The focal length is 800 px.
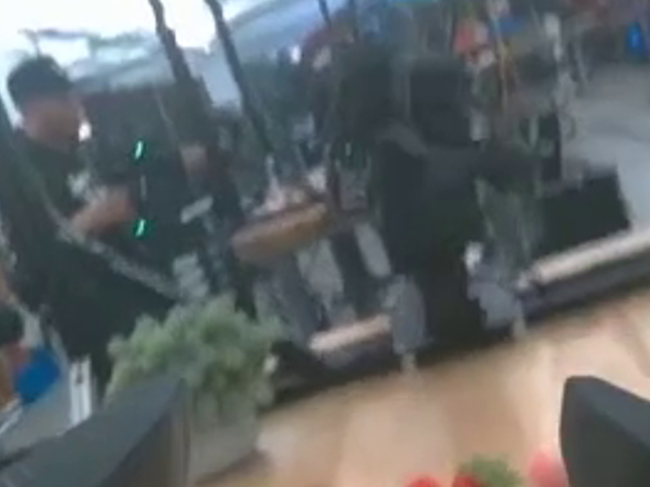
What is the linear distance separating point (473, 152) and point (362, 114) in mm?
96

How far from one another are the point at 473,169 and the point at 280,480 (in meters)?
0.284

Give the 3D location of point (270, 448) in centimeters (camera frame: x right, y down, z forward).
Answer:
(-4.8, 18.2, 70.2)

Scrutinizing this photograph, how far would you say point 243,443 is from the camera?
66.8cm

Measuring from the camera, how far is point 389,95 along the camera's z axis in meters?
0.645

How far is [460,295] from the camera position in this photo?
75.8 cm

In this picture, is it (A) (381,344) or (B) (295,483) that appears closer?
(B) (295,483)

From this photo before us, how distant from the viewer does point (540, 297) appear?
2.546ft

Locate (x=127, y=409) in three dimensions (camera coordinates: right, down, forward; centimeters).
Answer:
(-2.2, 1.8, 8.7)

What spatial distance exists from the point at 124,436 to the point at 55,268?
0.753 meters

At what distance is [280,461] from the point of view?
2.184ft

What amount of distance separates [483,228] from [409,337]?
125mm

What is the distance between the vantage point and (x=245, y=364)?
65.7 cm

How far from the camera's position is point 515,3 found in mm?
3882

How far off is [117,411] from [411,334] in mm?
688

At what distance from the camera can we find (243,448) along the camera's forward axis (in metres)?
0.670

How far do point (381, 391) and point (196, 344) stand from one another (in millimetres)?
184

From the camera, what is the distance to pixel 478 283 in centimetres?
76.6

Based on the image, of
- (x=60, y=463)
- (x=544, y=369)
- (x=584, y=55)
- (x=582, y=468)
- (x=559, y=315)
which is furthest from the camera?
(x=584, y=55)

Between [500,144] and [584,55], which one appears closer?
[500,144]

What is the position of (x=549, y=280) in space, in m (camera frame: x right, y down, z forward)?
(0.226, 0.038, 0.809)

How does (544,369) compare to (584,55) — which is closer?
(544,369)

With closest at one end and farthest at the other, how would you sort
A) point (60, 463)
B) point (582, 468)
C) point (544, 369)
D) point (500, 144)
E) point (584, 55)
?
point (60, 463)
point (582, 468)
point (500, 144)
point (544, 369)
point (584, 55)
